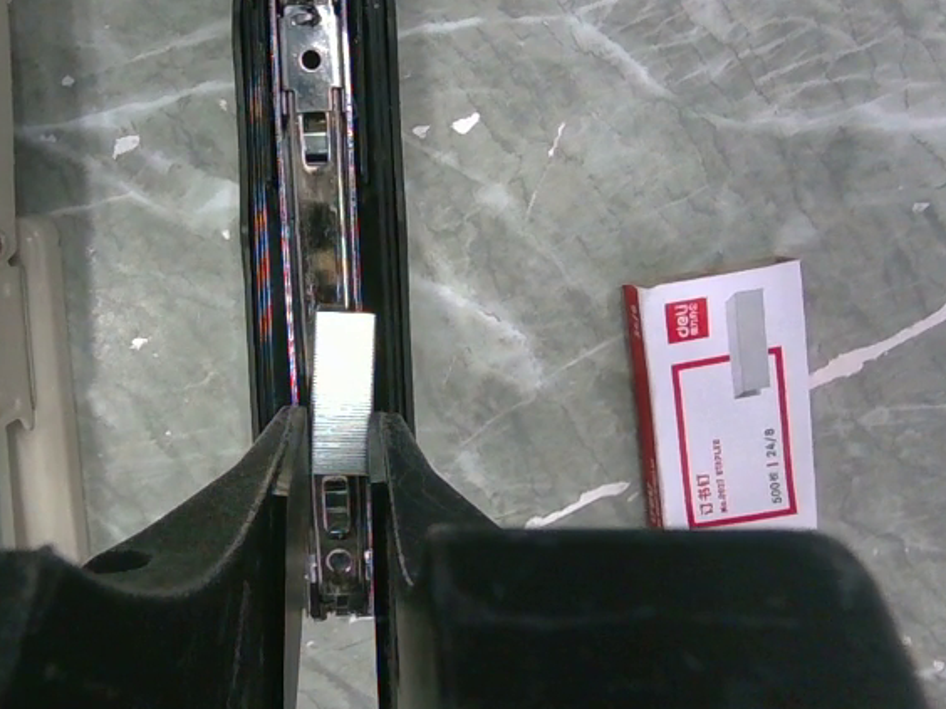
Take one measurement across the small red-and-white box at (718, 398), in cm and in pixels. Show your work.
Actual size ~ 4.1 cm
Opposite edges: (638, 404), (807, 393)
Apparent size = sqrt((807 - 638)**2 + (404 - 393)**2) = 169 px
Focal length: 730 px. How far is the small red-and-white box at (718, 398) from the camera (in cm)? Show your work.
Distance = focal length * actual size / apparent size = 730 * 4.1 / 169 = 17.7 cm
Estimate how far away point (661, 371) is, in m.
0.174
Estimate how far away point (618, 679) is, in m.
0.030
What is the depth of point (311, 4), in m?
0.146
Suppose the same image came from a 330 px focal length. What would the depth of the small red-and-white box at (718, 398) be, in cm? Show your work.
Distance = focal length * actual size / apparent size = 330 * 4.1 / 169 = 8.0 cm
